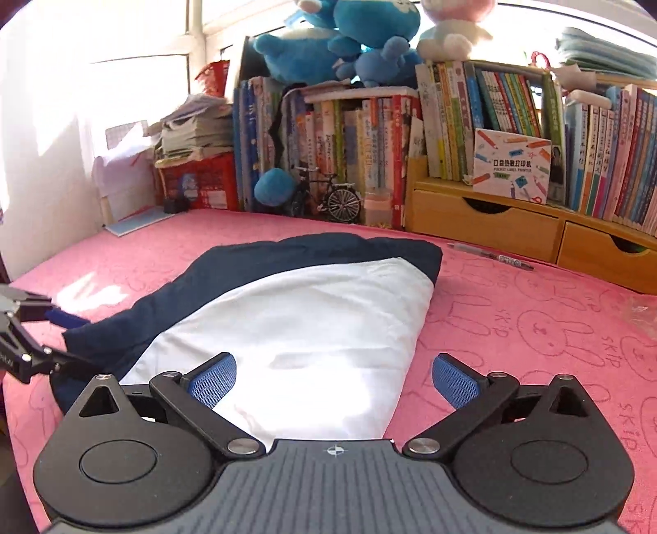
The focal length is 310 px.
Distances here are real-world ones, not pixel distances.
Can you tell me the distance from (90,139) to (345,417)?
2.988 ft

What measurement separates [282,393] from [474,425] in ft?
0.426

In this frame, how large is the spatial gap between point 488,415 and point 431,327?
0.227 metres

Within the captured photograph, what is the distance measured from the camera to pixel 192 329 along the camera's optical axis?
0.216m

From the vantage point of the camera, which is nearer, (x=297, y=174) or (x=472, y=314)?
(x=472, y=314)

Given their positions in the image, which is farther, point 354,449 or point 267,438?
point 267,438

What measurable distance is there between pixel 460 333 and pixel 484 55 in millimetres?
446

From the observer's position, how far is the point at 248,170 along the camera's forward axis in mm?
593

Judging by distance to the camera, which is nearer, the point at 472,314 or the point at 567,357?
the point at 567,357

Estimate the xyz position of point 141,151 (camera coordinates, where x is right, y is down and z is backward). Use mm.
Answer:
(-556, -378, -697)

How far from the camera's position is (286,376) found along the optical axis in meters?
0.180

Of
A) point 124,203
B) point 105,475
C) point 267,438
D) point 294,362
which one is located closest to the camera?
point 105,475

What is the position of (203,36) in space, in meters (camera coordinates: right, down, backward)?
(-0.446, -0.832, -0.712)

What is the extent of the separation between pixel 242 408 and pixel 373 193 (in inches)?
16.71

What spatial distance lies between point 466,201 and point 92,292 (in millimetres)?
585

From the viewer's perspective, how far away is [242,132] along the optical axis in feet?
1.820

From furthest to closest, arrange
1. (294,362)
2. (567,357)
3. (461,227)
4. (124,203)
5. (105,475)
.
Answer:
(124,203), (461,227), (567,357), (294,362), (105,475)

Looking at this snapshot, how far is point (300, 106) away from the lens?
515 millimetres

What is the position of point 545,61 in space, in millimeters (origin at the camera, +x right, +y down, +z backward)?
(364, -386, -332)

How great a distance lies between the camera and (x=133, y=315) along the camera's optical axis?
0.734 ft

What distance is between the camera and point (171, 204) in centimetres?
69.9

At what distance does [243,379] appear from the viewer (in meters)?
0.180

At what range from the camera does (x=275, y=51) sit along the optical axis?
446 millimetres
